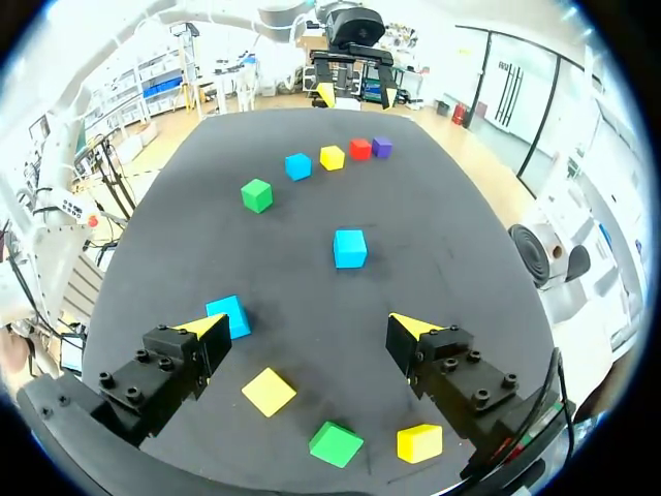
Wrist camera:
A gripper closing on the small solid blue cube at [349, 247] needs an opening of about 0.03 m.
Depth comparison of the yellow cube at [270, 393] and the small solid blue cube at [349, 247]: the farther is the small solid blue cube.
Seen from the camera, the green cube at [258, 195] lies at a depth of 0.27 m.
